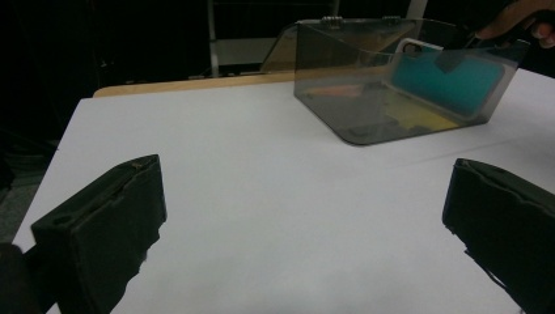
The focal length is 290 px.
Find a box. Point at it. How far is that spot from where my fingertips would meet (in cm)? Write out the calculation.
Where the fingertips would meet: at (301, 176), depth ≈ 11.4 cm
Box: at (392, 88), depth ≈ 27.5 cm
Ahead = object depth − fingertip depth = 27.5 − 11.4 = 16.1 cm
Right of the fingertips ≈ 10.1 cm
Down from the fingertips ≈ -7.5 cm
Straight-line distance = √(ahead² + right² + down²) = √(16.1² + 10.1² + (-7.5)²) = 20.4 cm
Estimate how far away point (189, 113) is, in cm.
35.7
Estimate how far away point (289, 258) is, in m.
0.19
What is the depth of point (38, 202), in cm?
22.4
